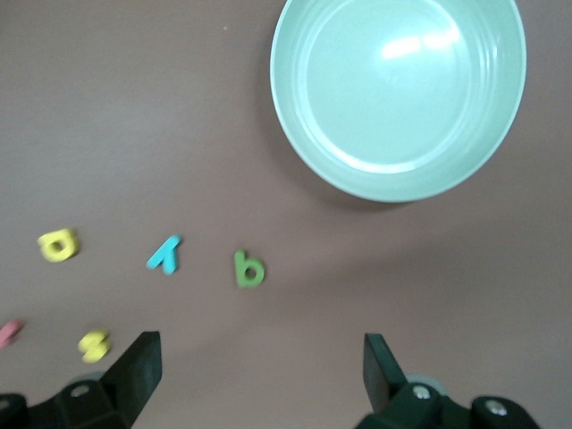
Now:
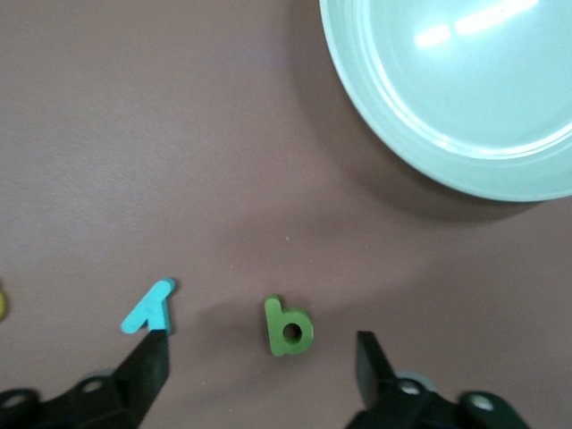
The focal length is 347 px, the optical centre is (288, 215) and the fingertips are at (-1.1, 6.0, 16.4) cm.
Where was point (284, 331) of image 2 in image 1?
[245, 272]
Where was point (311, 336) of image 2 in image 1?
[261, 277]
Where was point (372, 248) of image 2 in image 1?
[304, 225]
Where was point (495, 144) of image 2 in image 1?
[383, 162]
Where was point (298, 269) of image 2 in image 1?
[256, 234]
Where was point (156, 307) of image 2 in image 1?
[168, 253]
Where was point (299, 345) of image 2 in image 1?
[254, 282]
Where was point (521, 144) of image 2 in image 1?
[401, 163]
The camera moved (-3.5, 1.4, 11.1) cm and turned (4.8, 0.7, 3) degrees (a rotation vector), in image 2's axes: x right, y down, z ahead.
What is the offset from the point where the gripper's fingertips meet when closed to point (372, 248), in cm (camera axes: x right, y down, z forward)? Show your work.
In image 1: (304, 225)
Lens distortion: small
Corrected for the turn = (304, 225) rotated by (-4.8, -0.7, -3) degrees = (301, 253)
Disparity in x = 301 - 372 = -71 px
Pixels from centre = 301 - 288 = 13 px
Depth = (focal length * move right - pixels from centre * move ahead) / disparity = (347 * (-3.5) - 13 * 11.1) / (-71) = (-1214.5 - 144.3) / (-71) = -1358.8 / (-71) = 19.1 cm
Right of the camera = (x - centre x) * depth / focal length = (372 - 288) * 19.1 / 347 = 4.6 cm
Down from the camera = (y - centre y) * depth / focal length = (248 - 215) * 19.1 / 347 = 1.8 cm
Offset = (right, down, depth) - fingertips = (4.6, 1.8, 19.1) - (-1.1, 6.0, 16.4) = (5.7, -4.2, 2.7) cm
If I closed now, would that point be between the fingertips? no
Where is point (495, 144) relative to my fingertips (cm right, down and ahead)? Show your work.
In image 1: (383, 162)
Lens distortion: small
Corrected for the turn = (383, 162) rotated by (-4.8, -0.7, -3) degrees = (375, 187)
Disparity in x = 375 - 495 = -120 px
Pixels from centre = 375 - 288 = 87 px
Depth = (focal length * move right - pixels from centre * move ahead) / disparity = (347 * (-3.5) - 87 * 11.1) / (-120) = (-1214.5 - 965.7) / (-120) = -2180.2 / (-120) = 18.2 cm
Right of the camera: about 11.0 cm
Down from the camera: about -3.8 cm
Offset = (right, down, depth) - fingertips = (11.0, -3.8, 18.2) - (-1.1, 6.0, 16.4) = (12.1, -9.8, 1.8) cm
If I closed now, would that point be between the fingertips? no
